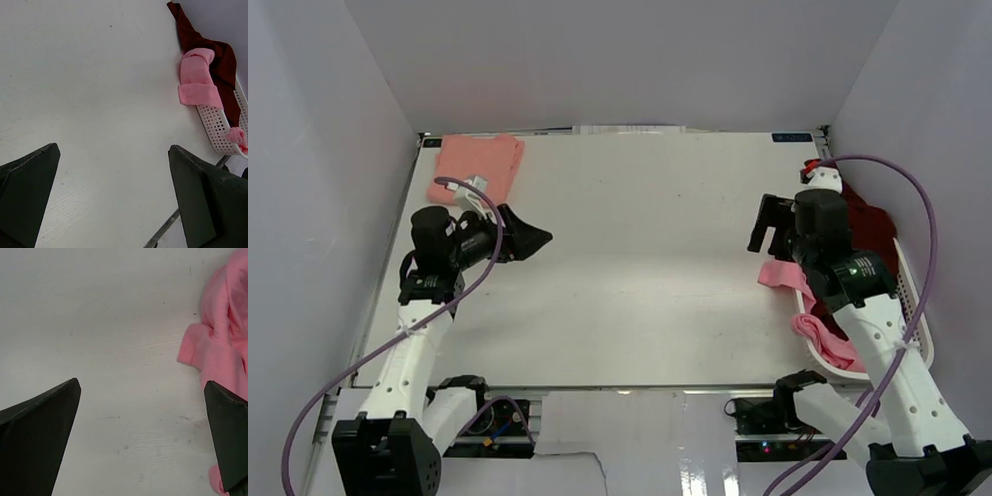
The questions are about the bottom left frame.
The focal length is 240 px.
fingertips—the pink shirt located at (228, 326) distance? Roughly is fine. 17cm
